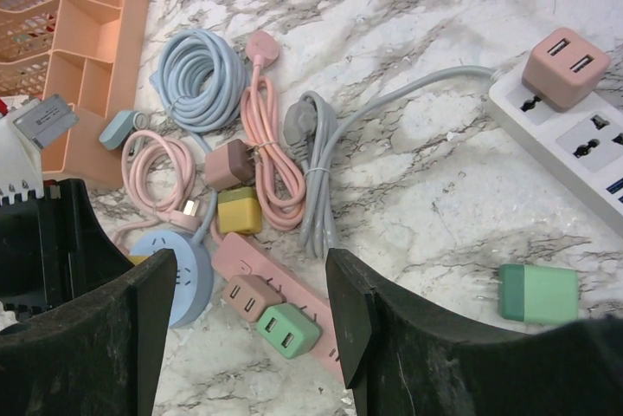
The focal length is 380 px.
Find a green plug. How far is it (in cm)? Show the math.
Location: (537, 288)
Endpoints: (538, 266), (538, 322)
Size in pixels = 322 - 266 = 56 px
Actual size ~ 3.9 cm
Distance = focal length * actual size / size in pixels = 380 * 3.9 / 56 = 26.5 cm
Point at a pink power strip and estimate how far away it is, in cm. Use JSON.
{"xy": [242, 257], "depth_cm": 37.2}
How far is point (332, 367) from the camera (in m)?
0.318
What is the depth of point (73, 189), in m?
0.261
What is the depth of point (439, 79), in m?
0.345
